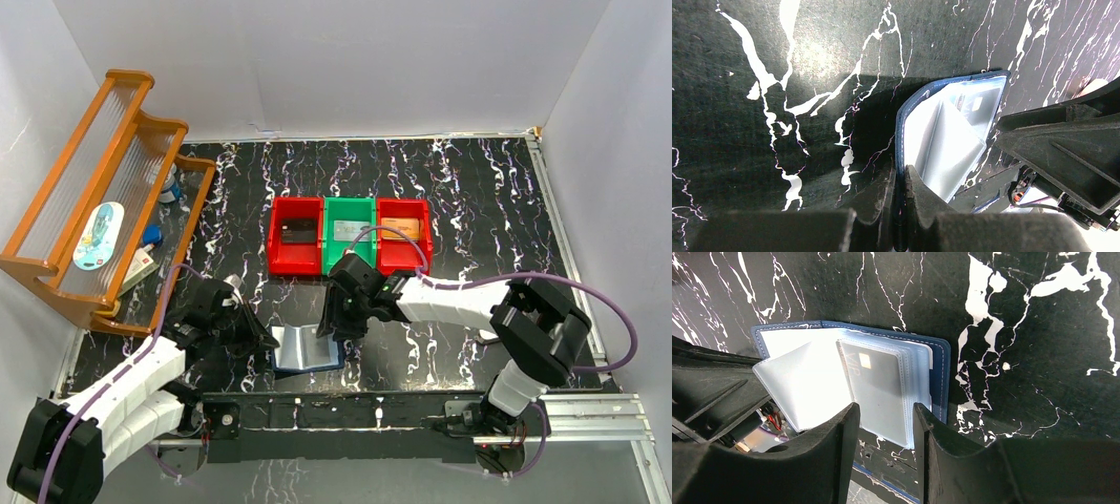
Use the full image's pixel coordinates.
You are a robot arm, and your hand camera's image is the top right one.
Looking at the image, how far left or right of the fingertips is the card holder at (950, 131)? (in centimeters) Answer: right 3.7
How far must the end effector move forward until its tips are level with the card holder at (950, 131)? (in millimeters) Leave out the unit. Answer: 35
